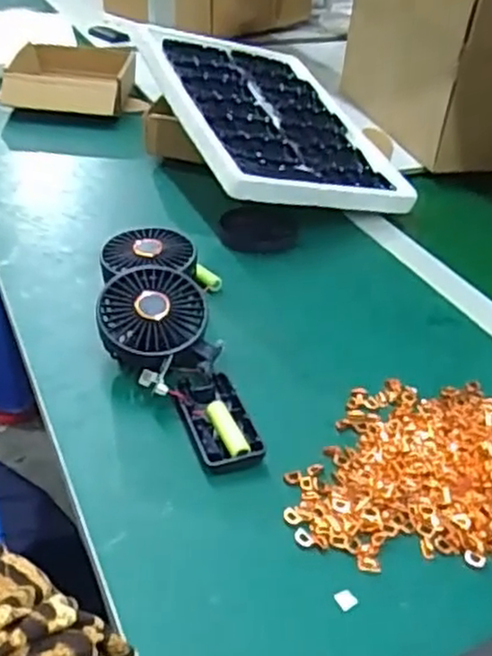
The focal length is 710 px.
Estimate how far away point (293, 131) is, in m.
0.869
